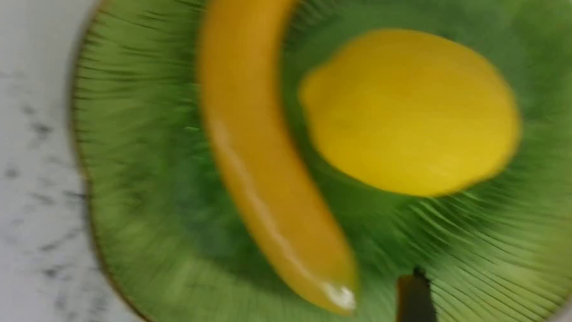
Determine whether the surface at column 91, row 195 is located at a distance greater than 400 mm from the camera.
no

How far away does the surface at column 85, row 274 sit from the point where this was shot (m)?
About 0.273 m from the camera.

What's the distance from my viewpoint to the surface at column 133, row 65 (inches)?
Maybe 10.2 in.

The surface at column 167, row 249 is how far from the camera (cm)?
26.4 cm, roughly.

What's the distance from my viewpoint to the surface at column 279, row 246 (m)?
I'd estimate 0.224 m.

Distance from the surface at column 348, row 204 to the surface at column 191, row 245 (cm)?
Approximately 7.4 cm.

